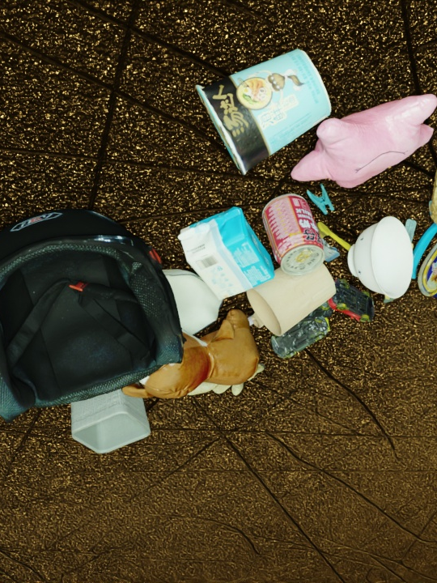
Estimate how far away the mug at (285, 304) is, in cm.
109.4
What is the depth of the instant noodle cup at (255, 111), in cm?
80.7
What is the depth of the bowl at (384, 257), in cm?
108.9
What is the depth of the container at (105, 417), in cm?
110.7
